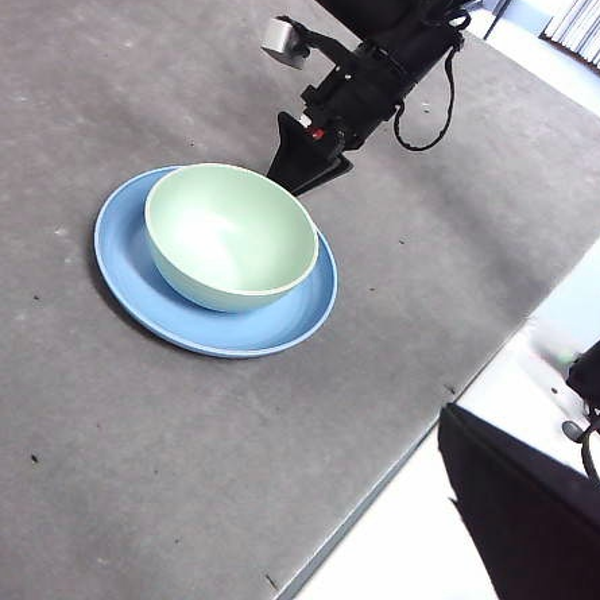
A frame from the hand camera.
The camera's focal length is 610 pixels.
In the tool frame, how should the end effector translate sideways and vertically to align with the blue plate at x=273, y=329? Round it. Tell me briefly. Move 4 centimetres to the right and 13 centimetres down.
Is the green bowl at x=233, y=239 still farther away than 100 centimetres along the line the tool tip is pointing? No.
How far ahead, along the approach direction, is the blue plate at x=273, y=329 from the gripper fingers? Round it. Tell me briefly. I'd say 32 centimetres.
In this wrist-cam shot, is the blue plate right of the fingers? Yes.
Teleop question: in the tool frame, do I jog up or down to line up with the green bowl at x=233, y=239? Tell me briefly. Move down.
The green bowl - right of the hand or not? Yes.
